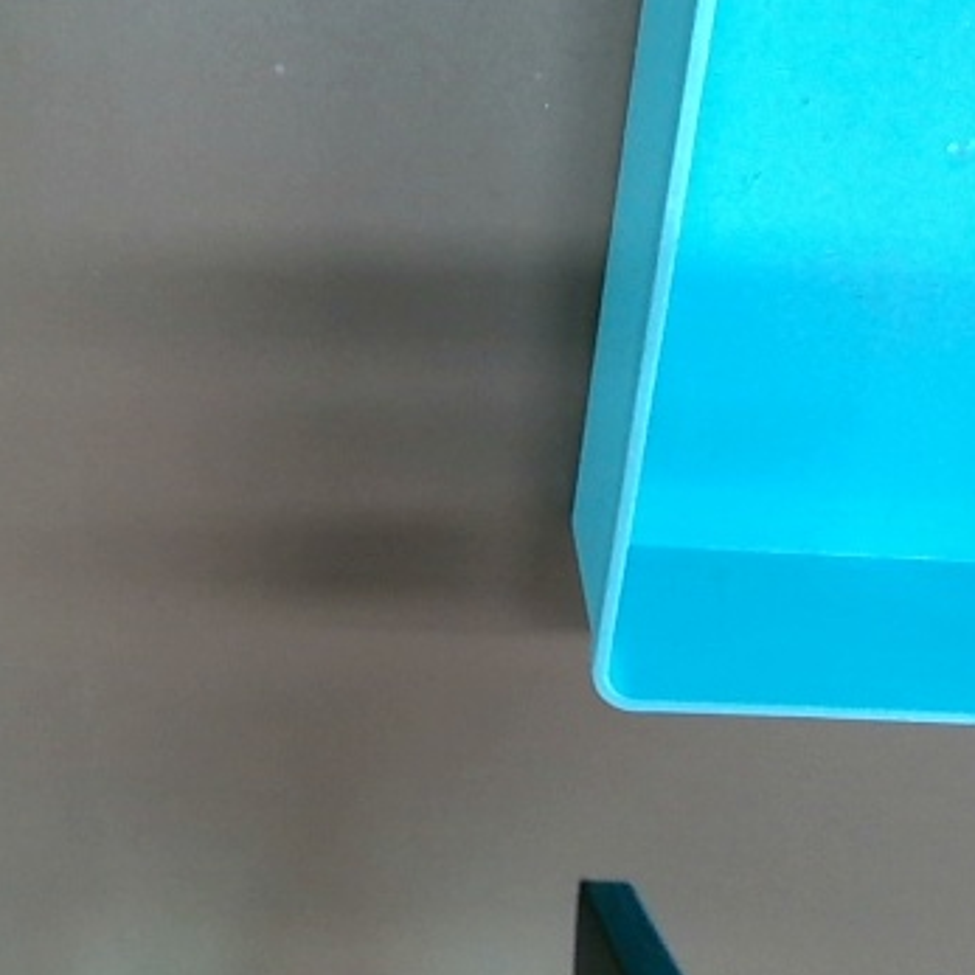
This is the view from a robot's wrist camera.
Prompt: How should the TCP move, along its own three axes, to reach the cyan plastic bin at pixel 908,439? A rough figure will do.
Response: Right by 22 cm / up by 6 cm / forward by 24 cm

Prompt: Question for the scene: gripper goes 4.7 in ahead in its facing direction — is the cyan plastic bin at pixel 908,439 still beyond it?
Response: Yes

